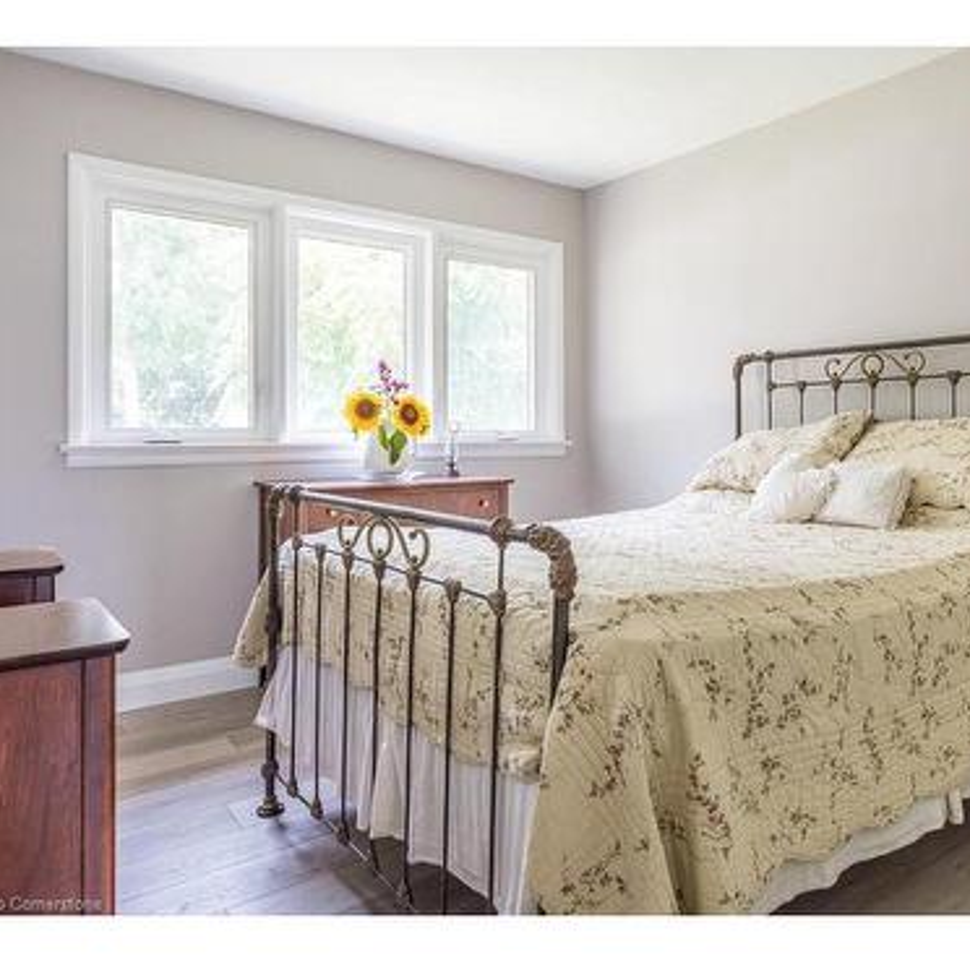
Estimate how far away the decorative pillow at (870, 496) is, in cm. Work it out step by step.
Edge pixels: (815, 520), (909, 470)
Actual size: about 31.9 cm
Apparent size = sqrt((909 - 815)^2 + (520 - 470)^2) = 106 px
Focal length: about 820 px
Distance from the camera = focal length * actual size / apparent size = 820 * 31.9 / 106 = 246.8 cm
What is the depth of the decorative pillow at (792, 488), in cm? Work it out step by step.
Edge pixels: (755, 487), (833, 487)
Actual size: about 24.5 cm
Apparent size = 833 - 755 = 78 px
Distance from the camera = focal length * actual size / apparent size = 820 * 24.5 / 78 = 257.6 cm
